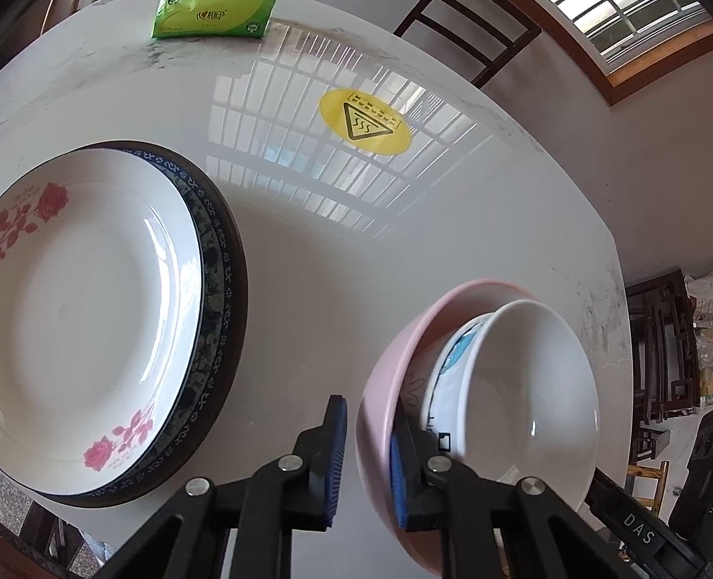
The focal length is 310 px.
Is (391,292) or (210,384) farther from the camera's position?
(391,292)

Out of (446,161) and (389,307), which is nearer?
(389,307)

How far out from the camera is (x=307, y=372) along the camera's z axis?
0.168 metres

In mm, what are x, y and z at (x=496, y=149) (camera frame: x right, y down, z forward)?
(201, -212, 381)

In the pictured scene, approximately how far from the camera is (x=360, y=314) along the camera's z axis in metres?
0.195

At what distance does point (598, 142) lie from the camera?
0.886m

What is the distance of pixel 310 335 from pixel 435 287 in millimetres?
108

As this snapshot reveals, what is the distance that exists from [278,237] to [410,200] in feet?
0.401

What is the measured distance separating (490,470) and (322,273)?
0.509 feet

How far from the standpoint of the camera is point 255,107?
21.7cm

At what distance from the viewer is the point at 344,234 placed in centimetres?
21.1

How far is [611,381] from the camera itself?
362mm

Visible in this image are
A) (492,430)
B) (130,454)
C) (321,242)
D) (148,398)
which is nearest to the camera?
(130,454)

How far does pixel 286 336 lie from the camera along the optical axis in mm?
170

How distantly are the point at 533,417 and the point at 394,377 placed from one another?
110 millimetres

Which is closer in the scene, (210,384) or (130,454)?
(130,454)

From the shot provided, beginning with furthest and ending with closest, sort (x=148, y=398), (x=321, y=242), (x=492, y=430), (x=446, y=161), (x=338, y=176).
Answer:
(x=446, y=161) > (x=338, y=176) > (x=321, y=242) > (x=492, y=430) > (x=148, y=398)

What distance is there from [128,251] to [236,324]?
7.6 cm

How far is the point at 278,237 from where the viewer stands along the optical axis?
188 millimetres

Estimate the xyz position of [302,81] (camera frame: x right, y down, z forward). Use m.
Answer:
(-0.055, -0.212, 0.253)

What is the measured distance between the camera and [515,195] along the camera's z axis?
13.94 inches

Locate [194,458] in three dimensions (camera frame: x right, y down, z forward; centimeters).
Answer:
(-8.6, 8.5, 12.5)
